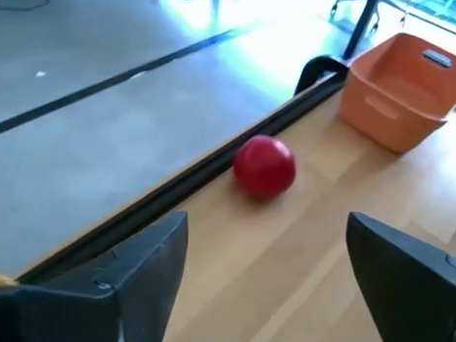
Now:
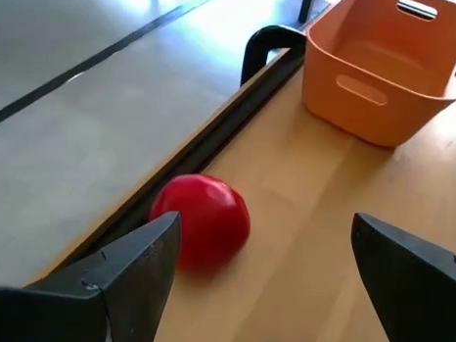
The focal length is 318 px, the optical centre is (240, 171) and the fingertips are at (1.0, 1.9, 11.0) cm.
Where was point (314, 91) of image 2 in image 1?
[348, 105]
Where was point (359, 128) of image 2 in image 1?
[377, 135]
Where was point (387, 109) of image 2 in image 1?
[399, 123]
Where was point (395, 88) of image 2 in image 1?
[406, 109]
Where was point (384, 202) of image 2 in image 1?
[386, 188]
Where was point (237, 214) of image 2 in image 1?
[290, 164]
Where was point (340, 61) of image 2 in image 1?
[370, 86]
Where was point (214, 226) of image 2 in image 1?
[276, 167]
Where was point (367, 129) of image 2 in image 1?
[382, 136]
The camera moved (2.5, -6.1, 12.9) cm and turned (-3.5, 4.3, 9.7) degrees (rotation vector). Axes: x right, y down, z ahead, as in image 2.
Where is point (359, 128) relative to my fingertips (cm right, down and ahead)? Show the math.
In image 1: (377, 135)
Lens distortion: small
Without the rotation = (377, 135) rotated by (3.5, -4.3, -9.7) degrees = (342, 96)
Shift in y = 96 - 128 = -32 px
Pixels from centre = 96 - 171 = -75 px
Depth = (focal length * move down - pixels from centre * move ahead) / shift = (318 * (-6.1) - (-75) * 12.9) / (-32) = (-1939.8 - (-967.5)) / (-32) = -972.3 / (-32) = 30.4 cm
Right of the camera = (x - centre x) * depth / focal length = (359 - 240) * 30.4 / 318 = 11.4 cm
Down from the camera = (y - centre y) * depth / focal length = (128 - 171) * 30.4 / 318 = -4.1 cm
From the fingertips = (right, down, depth) - fingertips = (11.4, -4.1, 30.4) - (1.0, 1.9, 11.0) = (10.4, -6.0, 19.4) cm
Would the fingertips close on that exact spot? no
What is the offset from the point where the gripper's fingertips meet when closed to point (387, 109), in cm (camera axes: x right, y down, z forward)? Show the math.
In image 1: (399, 123)
Lens distortion: small
Without the rotation = (399, 123) rotated by (3.5, -4.3, -9.7) degrees = (361, 81)
Shift in y = 81 - 109 = -28 px
Pixels from centre = 81 - 171 = -90 px
Depth = (focal length * move down - pixels from centre * move ahead) / shift = (318 * (-6.1) - (-90) * 12.9) / (-28) = (-1939.8 - (-1161)) / (-28) = -778.8 / (-28) = 27.8 cm
Right of the camera = (x - centre x) * depth / focal length = (387 - 240) * 27.8 / 318 = 12.9 cm
Down from the camera = (y - centre y) * depth / focal length = (109 - 171) * 27.8 / 318 = -5.4 cm
From the fingertips = (right, down, depth) - fingertips = (12.9, -5.4, 27.8) - (1.0, 1.9, 11.0) = (11.9, -7.3, 16.8) cm
Would the fingertips close on that exact spot? no
